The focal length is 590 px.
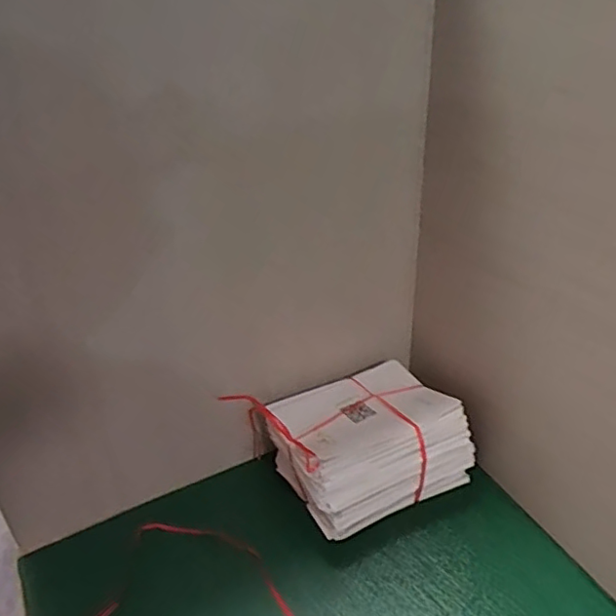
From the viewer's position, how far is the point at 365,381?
0.818m

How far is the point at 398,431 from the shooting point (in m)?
0.709

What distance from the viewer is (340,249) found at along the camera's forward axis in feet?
2.508

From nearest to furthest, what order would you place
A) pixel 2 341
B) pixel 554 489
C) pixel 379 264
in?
pixel 2 341 → pixel 554 489 → pixel 379 264

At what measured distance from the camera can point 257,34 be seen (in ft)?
1.900

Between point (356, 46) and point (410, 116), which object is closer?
point (356, 46)

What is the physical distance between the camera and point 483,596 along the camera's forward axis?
664 millimetres

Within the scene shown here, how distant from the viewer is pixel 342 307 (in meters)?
0.800

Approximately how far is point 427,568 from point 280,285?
0.383 meters

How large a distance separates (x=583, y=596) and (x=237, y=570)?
0.396 m

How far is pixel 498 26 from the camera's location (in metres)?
0.624

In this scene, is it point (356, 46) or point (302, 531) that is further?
point (302, 531)

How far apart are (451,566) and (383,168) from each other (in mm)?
493

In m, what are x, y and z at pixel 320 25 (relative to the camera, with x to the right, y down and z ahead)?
(0.013, -0.299, 0.620)

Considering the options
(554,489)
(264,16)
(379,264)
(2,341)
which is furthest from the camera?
(379,264)

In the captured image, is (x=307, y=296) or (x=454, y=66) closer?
(x=454, y=66)

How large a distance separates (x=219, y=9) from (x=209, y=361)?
0.408m

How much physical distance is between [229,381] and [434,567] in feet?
1.113

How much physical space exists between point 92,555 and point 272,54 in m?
0.624

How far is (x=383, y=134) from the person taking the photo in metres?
0.727

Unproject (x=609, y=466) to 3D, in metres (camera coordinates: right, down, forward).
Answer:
(0.346, 0.182, 0.672)

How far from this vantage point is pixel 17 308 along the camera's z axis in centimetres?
61.3

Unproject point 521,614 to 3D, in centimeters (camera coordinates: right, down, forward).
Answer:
(23.6, 33.9, 64.7)
